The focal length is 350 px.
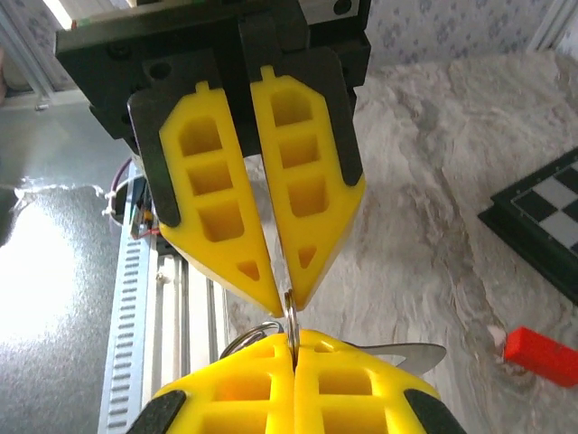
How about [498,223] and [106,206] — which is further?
[106,206]

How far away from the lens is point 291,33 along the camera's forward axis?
100 millimetres

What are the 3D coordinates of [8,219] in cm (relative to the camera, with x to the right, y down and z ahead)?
(-38.9, 0.2, 48.1)

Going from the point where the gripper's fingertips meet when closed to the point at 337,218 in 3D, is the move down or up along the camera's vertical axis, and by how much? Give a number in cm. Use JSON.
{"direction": "up", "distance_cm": 3.5}

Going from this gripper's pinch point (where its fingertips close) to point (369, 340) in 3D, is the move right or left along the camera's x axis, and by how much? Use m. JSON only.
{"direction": "right", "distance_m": 0.086}

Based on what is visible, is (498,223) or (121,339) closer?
(121,339)

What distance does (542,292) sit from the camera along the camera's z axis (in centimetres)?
41.2

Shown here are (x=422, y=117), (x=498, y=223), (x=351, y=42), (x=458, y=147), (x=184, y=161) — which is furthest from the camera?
(x=422, y=117)

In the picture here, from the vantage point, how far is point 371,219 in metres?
0.477

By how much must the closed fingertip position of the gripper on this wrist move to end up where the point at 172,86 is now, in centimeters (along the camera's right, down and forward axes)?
(-3.4, -7.2, 0.4)

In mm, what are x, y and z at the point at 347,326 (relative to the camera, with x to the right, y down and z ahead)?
(63, 122, 392)

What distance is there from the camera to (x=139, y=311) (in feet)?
1.329

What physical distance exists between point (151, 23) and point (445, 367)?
395 mm

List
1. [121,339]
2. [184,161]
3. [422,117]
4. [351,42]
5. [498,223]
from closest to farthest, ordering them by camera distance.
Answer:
[184,161] → [351,42] → [121,339] → [498,223] → [422,117]

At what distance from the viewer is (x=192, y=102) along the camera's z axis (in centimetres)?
9.5

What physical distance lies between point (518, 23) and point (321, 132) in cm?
87.9

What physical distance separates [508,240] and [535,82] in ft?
1.299

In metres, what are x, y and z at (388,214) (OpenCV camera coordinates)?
(0.134, -0.004, 0.480)

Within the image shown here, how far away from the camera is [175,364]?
1.216 feet

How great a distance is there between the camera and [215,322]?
397 millimetres

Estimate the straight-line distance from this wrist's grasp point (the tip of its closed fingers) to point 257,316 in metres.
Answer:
0.317

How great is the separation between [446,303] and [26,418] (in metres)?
0.454

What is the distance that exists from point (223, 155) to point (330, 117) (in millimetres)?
31

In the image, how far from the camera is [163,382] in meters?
0.360

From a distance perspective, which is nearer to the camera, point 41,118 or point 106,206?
point 106,206

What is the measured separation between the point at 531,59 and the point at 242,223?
84.5 centimetres

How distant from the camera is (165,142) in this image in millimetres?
93
